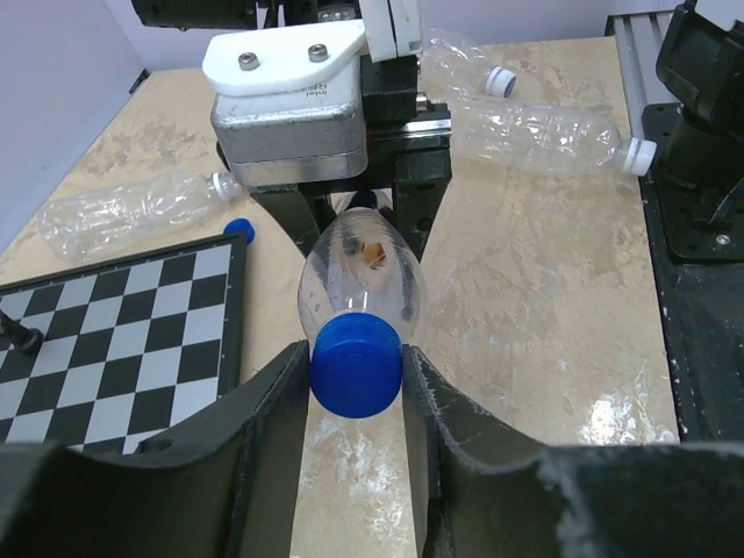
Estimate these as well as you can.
- From the camera's view, does putting your hand on the right side of the round blue plastic screw cap located at (238, 226) and pushing move the round blue plastic screw cap located at (238, 226) toward the bottle located at (363, 290)?
Options: yes | no
- no
- If you subtract the horizontal image position of the round blue plastic screw cap located at (238, 226) from that of the bottle located at (363, 290), measured from the left edge, is the result positive?
Options: no | yes
- yes
- Suppose a radar at the camera lens pinged once. Would the echo off the round blue plastic screw cap located at (238, 226) arrive after the echo off the bottle located at (363, 290)?
Options: no | yes
- yes
